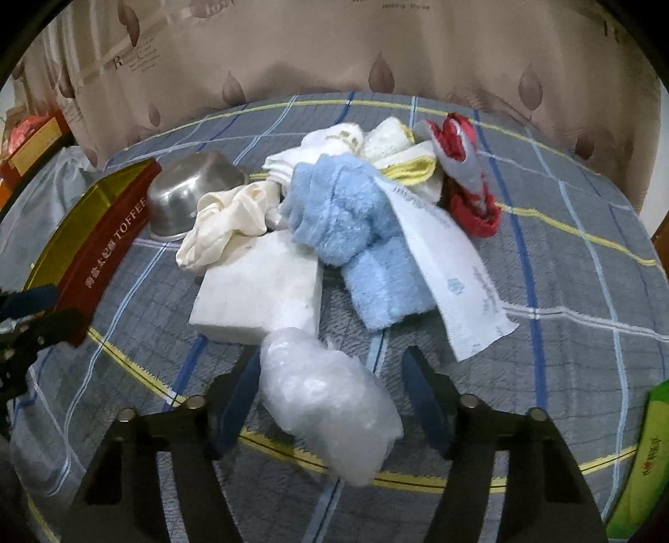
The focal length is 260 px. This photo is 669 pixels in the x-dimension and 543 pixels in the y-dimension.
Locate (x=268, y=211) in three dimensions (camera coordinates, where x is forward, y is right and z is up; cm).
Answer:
(17.1, -4.5, 5.0)

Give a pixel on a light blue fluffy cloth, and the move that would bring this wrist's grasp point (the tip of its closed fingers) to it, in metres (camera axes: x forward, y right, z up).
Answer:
(356,234), offset (-0.001, 0.010, 0.061)

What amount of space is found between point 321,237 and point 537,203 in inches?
9.37

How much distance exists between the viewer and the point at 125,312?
164 millimetres

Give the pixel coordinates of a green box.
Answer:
(644, 460)

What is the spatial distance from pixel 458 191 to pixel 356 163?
0.227 feet

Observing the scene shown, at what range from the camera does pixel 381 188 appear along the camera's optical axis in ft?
0.377

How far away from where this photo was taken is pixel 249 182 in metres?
0.247

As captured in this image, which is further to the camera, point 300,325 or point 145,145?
point 145,145

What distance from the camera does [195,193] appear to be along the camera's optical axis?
0.657 feet

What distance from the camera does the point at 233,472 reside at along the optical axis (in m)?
0.099

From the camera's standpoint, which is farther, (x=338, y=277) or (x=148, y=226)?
(x=148, y=226)

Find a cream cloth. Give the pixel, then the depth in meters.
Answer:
[226,226], 0.139 meters

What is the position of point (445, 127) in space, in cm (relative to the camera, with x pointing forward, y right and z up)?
(13.6, 7.4, 10.3)

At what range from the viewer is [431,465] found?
94 millimetres

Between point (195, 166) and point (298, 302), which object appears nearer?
point (298, 302)

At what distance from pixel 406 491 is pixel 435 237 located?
4.73 inches

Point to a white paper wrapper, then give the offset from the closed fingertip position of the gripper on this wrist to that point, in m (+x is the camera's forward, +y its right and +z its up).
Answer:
(452,267), offset (-0.028, 0.050, 0.043)

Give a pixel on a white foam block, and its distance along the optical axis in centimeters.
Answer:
(259,293), 13.0 centimeters

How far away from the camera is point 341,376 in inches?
3.66

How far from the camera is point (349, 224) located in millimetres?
123

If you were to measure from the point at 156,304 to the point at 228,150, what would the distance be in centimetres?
24.4
